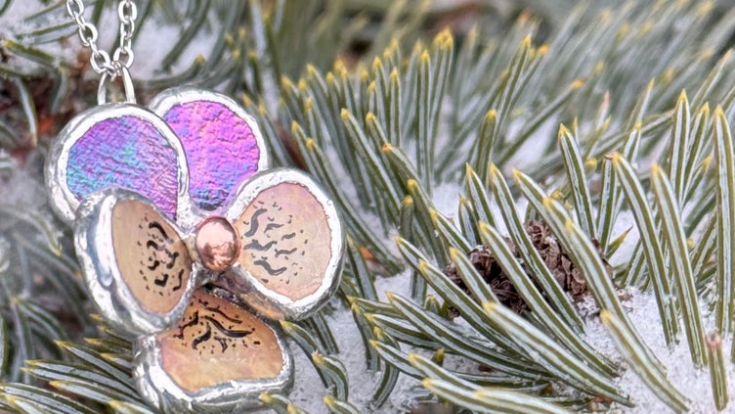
Could you tell me whether the flower pendant at (x=194, y=244) would fit into a gap 0.42 inches wide? Answer: No
Where along the depth axis is the flower pendant at (x=194, y=244), counting from the camera? Measure in inches. Answer: 6.6 inches
Quick question, how long is the pink iridescent petal at (x=116, y=161)? Measure in inches. Answer: 0.5 inches
